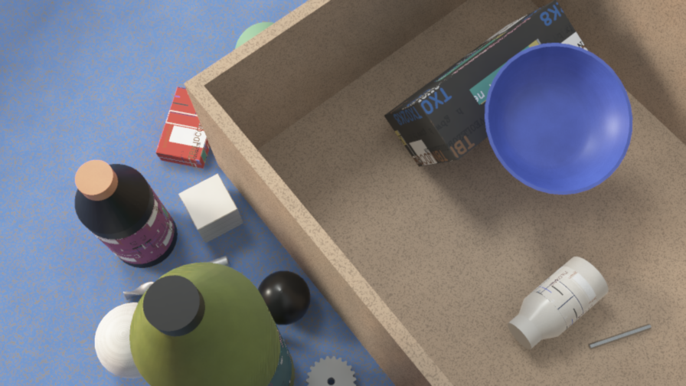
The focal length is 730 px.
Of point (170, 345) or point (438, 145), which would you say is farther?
point (438, 145)

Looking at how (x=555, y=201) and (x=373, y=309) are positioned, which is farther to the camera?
(x=555, y=201)

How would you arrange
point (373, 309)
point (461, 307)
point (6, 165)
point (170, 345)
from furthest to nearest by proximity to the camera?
point (6, 165)
point (461, 307)
point (373, 309)
point (170, 345)

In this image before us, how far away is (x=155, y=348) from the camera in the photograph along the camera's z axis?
0.419m

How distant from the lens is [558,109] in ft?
2.192

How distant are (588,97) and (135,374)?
47.4 centimetres

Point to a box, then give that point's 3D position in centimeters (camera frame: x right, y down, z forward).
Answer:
(183,134), at (-16.2, -6.0, 74.2)

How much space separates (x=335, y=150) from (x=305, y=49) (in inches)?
5.14

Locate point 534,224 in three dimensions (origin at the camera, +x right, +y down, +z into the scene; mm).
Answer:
(189, 31, 724)

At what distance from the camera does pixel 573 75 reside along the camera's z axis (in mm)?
663

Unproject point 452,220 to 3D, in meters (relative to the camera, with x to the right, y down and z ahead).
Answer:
(0.109, 0.027, 0.726)

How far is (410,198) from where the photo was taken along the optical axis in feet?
2.410

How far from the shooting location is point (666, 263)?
0.709 meters

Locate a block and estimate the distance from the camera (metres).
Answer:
(211, 208), 0.691 metres

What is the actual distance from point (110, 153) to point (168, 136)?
0.224ft

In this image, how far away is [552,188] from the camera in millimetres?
635

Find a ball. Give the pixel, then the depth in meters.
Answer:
(285, 296), 0.652 meters

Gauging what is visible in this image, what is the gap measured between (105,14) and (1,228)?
0.860 ft

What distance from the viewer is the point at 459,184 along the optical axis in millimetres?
739

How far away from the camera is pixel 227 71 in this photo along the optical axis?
60.1cm
